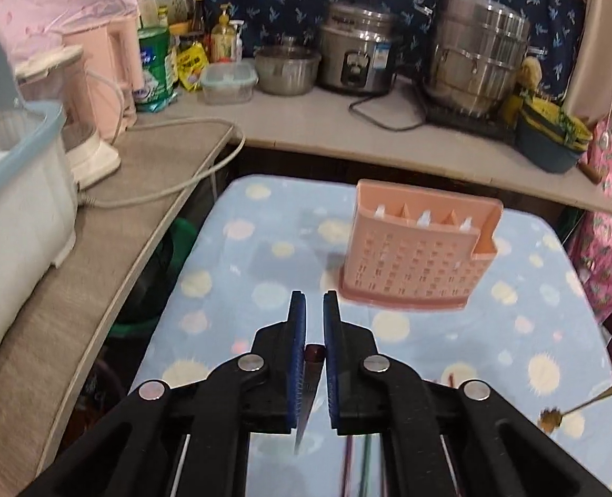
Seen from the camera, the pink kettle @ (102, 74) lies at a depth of 45 cm.
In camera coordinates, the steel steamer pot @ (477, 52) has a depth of 60 cm.
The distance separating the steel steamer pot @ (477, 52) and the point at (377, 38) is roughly 27 cm.
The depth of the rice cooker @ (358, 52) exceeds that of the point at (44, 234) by 46 cm.
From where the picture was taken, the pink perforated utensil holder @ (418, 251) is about 35 cm away.
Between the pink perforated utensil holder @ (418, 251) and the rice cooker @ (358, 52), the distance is 65 cm.
